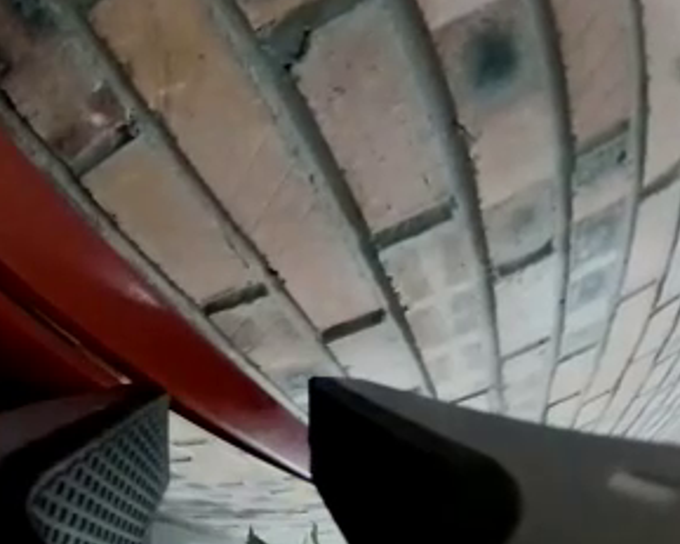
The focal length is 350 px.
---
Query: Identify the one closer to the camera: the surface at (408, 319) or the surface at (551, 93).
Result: surface at (551, 93)
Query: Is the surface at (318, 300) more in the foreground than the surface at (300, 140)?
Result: no
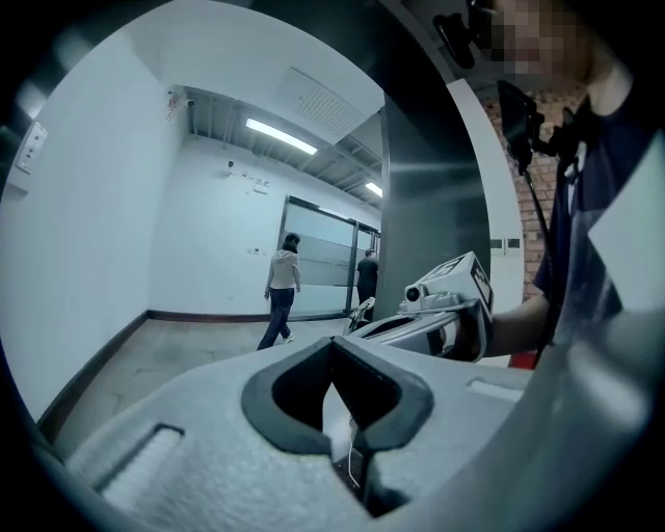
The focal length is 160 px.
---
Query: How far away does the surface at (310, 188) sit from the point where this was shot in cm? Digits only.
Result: 331.2
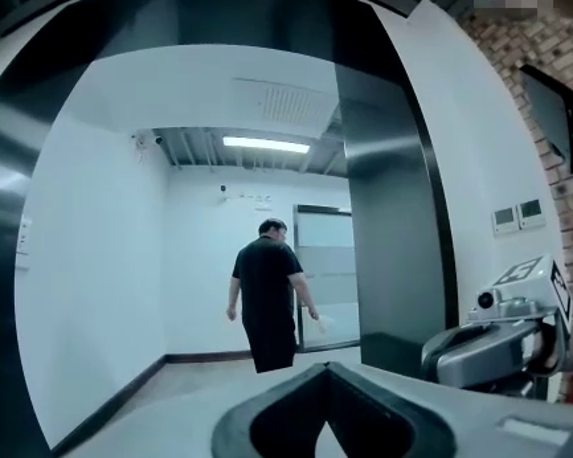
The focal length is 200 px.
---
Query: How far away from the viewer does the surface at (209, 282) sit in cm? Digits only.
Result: 304.1
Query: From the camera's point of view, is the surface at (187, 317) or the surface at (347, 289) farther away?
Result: surface at (347, 289)
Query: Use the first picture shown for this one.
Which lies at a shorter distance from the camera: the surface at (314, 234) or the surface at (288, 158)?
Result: surface at (288, 158)
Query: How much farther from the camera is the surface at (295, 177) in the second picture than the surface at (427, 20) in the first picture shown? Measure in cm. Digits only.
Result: 297.7
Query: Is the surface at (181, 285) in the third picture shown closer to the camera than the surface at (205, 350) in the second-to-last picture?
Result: no
